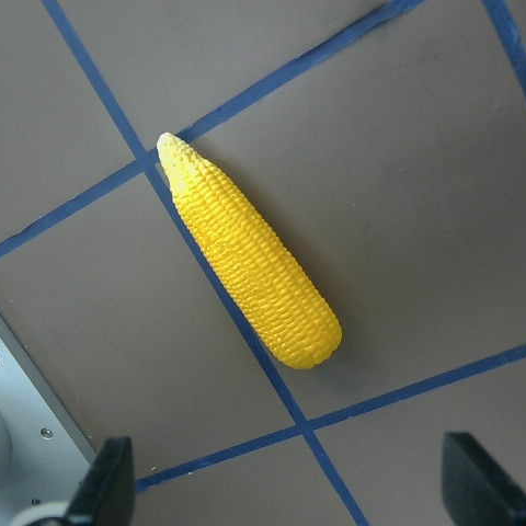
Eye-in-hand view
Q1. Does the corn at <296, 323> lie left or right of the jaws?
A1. Right.

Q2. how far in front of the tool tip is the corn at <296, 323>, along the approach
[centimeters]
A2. 16.9cm.

